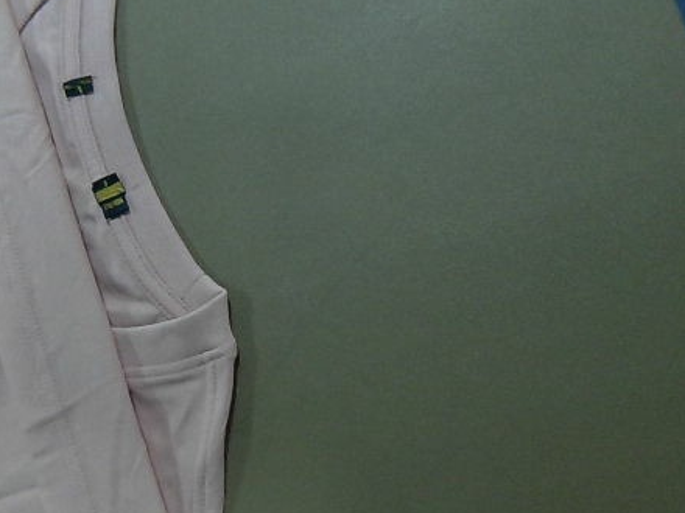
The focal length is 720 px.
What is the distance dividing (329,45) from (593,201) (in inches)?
4.55

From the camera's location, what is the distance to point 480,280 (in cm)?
26.5

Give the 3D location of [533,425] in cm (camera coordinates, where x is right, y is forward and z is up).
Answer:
(6.6, 25.6, -5.9)

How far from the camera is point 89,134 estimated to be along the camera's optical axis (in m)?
0.293

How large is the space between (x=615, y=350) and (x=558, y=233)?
45 mm

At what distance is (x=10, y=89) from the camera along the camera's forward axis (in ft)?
0.973

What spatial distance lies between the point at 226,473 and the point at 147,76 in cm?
16.3

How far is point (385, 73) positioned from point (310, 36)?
34 millimetres

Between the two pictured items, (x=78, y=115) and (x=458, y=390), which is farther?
(x=78, y=115)

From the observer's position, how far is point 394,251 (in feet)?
0.888

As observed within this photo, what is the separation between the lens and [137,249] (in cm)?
28.3

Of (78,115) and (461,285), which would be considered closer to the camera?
(461,285)

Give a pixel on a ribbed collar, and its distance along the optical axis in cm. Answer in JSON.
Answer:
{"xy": [125, 233], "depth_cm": 28.5}

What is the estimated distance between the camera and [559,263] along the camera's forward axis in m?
0.261

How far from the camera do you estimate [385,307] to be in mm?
269

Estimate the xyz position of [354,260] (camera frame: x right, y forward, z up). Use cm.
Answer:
(0.4, 27.2, -0.1)

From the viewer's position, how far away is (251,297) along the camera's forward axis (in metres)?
0.277
